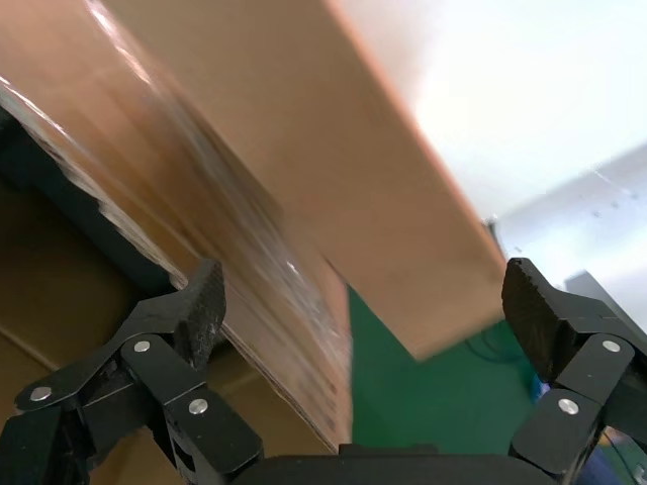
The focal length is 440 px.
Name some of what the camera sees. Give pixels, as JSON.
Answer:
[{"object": "small box", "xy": [344, 140]}]

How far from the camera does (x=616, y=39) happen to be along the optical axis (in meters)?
0.359

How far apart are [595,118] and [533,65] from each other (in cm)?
8.2

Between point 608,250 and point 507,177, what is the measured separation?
0.621 metres

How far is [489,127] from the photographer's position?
397 mm

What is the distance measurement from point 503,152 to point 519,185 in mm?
40

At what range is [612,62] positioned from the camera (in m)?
0.368

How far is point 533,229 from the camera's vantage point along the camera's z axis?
859mm

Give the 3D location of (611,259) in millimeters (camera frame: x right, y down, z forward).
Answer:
(584, 34, 880)

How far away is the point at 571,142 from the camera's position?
0.403 meters

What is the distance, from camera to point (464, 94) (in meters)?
0.382

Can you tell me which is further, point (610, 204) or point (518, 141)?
point (610, 204)

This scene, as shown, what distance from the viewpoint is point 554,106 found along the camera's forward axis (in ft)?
1.269

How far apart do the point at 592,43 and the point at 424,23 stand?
0.470ft

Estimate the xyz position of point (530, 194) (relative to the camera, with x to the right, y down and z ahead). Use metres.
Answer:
(0.203, -0.047, 0.430)

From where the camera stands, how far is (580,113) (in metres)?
0.390
